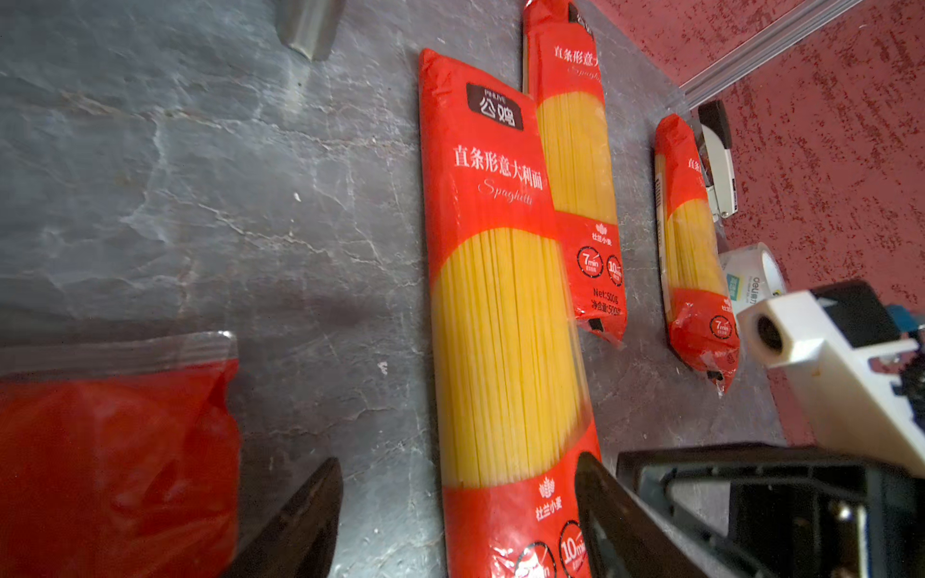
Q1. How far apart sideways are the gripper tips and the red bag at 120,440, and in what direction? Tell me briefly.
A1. Approximately 7.8 cm to the left.

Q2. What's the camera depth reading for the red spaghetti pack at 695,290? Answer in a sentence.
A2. The depth is 31.8 cm.

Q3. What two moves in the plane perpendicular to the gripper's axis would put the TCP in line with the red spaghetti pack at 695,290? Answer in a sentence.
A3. Go 23.5 cm to the right and 5.7 cm down.

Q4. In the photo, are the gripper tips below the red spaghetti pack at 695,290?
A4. Yes.

